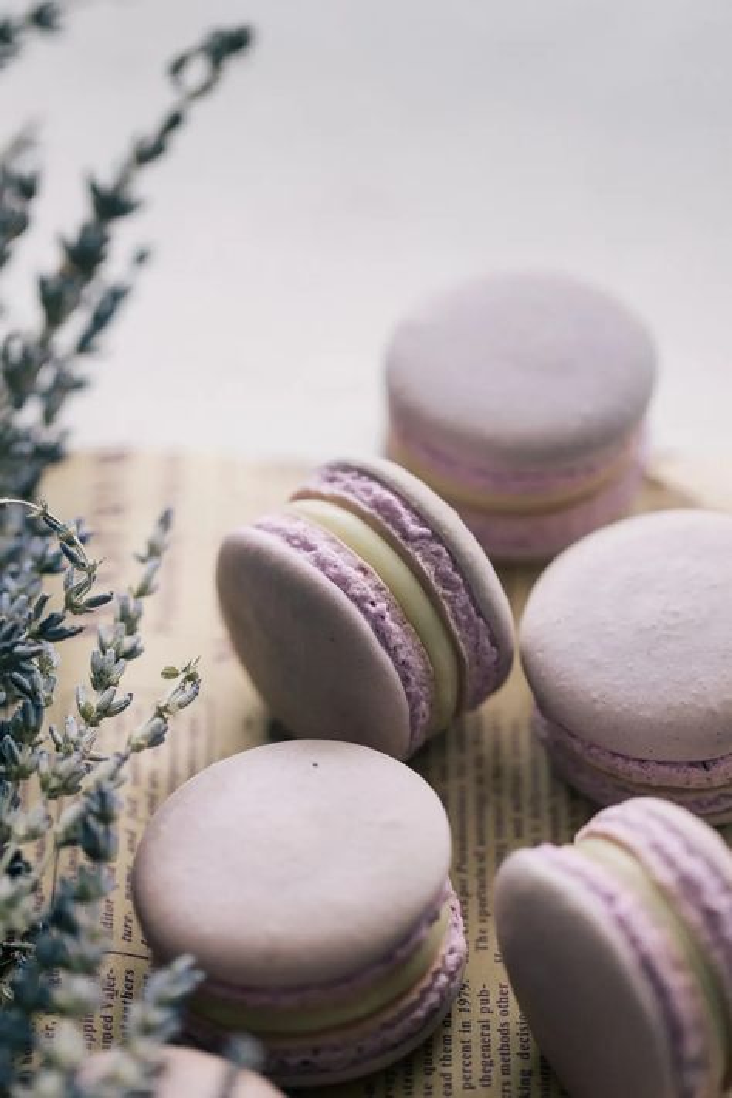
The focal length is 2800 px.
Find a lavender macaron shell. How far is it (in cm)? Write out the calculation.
Pixel: (519, 371)
Opposite edges: (386, 377), (652, 368)
Size in pixels = sqrt((652 - 386)^2 + (377 - 368)^2) = 266 px
Physical size: about 4.5 cm
Distance from the camera = focal length * physical size / size in pixels = 2800 * 4.5 / 266 = 47.4 cm
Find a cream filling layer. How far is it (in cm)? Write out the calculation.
Pixel: (337, 1010)
Opposite edges: (201, 1016), (439, 952)
Size in pixels = sqrt((439 - 201)^2 + (1016 - 952)^2) = 246 px
Physical size: about 3.4 cm
Distance from the camera = focal length * physical size / size in pixels = 2800 * 3.4 / 246 = 38.7 cm
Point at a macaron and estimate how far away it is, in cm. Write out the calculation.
Pixel: (366, 610)
Opposite edges: (258, 521), (474, 706)
Size in pixels = sqrt((474 - 258)^2 + (706 - 521)^2) = 284 px
Physical size: about 4.2 cm
Distance from the camera = focal length * physical size / size in pixels = 2800 * 4.2 / 284 = 41.4 cm
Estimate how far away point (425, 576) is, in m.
0.413
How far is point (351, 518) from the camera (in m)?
0.420
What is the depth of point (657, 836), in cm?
37.6
